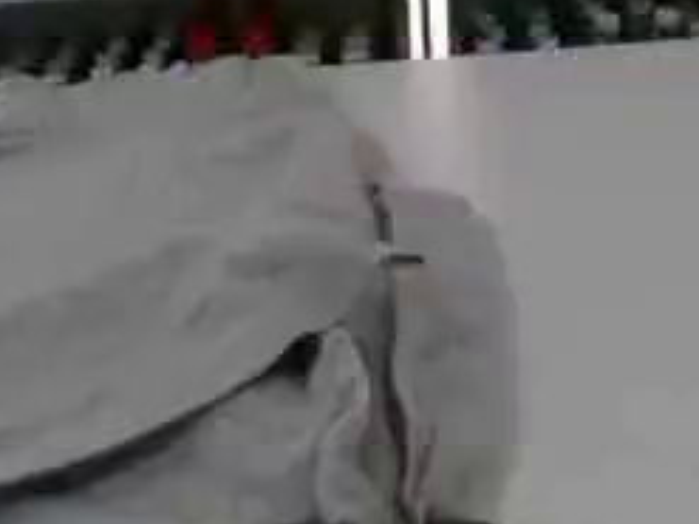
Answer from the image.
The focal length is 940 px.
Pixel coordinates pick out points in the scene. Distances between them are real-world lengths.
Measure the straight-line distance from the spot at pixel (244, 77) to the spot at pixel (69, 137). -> Close to 105 mm.
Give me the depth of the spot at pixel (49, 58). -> Maybe 1450 mm.
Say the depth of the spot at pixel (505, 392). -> Approximately 282 mm.
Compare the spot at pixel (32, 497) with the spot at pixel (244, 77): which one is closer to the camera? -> It's the spot at pixel (32, 497).
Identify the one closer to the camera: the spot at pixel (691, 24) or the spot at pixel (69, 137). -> The spot at pixel (69, 137), by the look of it.
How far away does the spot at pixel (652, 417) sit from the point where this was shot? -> Roughly 265 mm from the viewpoint.
